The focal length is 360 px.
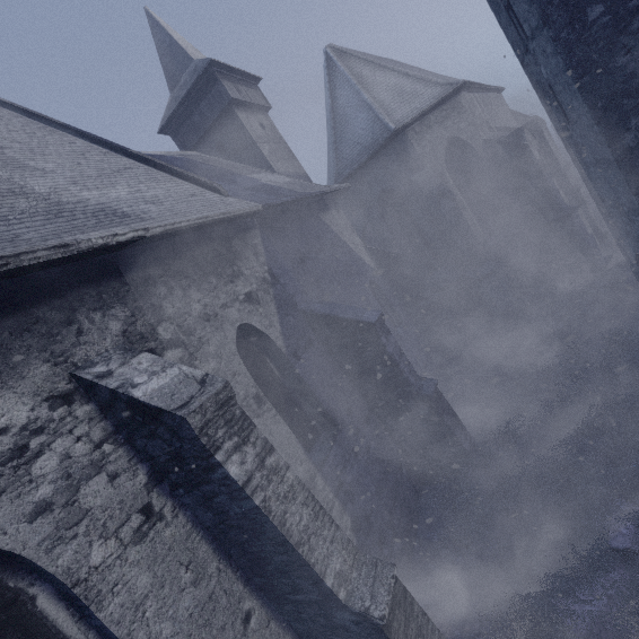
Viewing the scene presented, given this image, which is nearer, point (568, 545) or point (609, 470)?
point (568, 545)

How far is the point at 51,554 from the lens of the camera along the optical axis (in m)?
3.01

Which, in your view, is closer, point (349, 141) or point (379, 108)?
point (379, 108)

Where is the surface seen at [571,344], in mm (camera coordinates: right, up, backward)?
(6209, -639, -8949)

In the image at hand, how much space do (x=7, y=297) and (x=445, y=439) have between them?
7.45 m

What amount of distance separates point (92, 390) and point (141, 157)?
6.41 m

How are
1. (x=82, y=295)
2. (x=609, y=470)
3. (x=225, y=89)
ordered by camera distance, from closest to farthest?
(x=82, y=295), (x=609, y=470), (x=225, y=89)

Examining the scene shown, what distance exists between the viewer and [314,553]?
12.1 feet

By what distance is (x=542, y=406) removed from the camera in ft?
26.0

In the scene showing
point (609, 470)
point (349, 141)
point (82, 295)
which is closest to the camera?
point (82, 295)

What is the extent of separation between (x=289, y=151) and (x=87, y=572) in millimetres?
19872

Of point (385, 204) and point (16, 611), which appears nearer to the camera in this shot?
point (16, 611)

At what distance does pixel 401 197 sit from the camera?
13209mm

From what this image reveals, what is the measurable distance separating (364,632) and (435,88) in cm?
1460

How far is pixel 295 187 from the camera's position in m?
11.7

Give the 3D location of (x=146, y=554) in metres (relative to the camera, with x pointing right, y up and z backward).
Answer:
(-1.75, -2.38, -3.52)

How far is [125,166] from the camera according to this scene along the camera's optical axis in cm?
772

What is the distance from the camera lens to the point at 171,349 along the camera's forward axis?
4.85 m

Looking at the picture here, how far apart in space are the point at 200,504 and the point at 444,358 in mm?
11531

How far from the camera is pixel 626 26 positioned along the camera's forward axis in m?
5.27

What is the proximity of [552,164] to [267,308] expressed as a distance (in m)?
13.6

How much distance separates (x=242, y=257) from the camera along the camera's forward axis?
22.8 ft

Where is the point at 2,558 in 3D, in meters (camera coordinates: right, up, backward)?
(-2.78, -2.10, -3.05)
